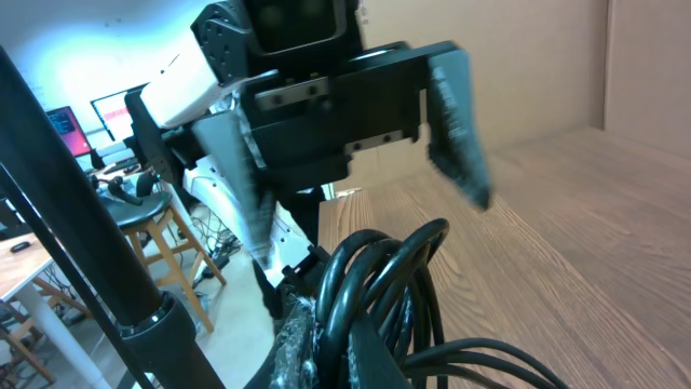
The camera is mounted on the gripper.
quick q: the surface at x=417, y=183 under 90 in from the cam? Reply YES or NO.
YES

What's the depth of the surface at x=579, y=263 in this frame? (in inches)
About 21.7 in.

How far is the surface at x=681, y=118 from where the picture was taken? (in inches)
Approximately 28.6 in.

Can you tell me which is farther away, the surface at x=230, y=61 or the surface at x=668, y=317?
Probably the surface at x=668, y=317.

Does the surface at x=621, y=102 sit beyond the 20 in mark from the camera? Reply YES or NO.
YES

